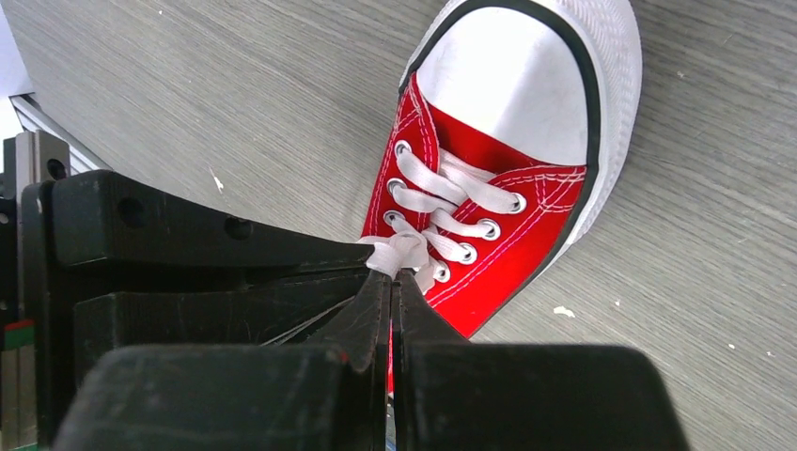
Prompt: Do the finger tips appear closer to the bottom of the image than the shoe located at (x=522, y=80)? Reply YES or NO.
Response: YES

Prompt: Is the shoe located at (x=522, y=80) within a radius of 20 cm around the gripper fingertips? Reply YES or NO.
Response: YES

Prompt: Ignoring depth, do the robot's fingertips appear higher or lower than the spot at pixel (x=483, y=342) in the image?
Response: higher

